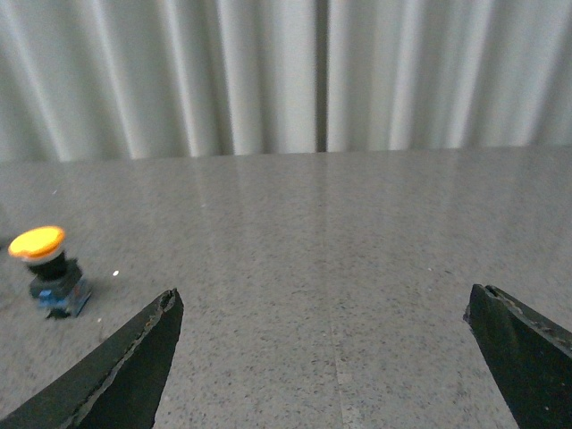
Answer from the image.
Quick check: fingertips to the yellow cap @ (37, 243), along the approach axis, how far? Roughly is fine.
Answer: 156 mm.
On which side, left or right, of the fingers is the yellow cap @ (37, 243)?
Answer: Left.
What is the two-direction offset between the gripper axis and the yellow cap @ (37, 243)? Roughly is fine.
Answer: Left by 206 mm / down by 87 mm.
